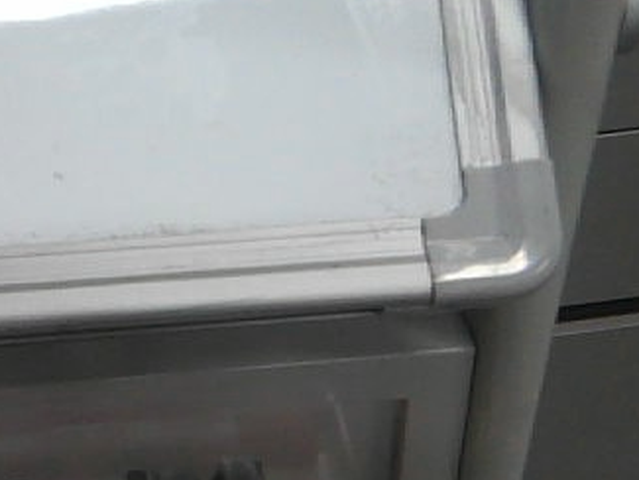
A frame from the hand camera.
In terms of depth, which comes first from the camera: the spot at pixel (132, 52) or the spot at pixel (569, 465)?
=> The spot at pixel (132, 52) is the nearer one.
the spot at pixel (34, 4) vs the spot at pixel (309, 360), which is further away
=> The spot at pixel (309, 360) is further away.
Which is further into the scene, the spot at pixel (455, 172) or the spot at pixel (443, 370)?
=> It would be the spot at pixel (443, 370).
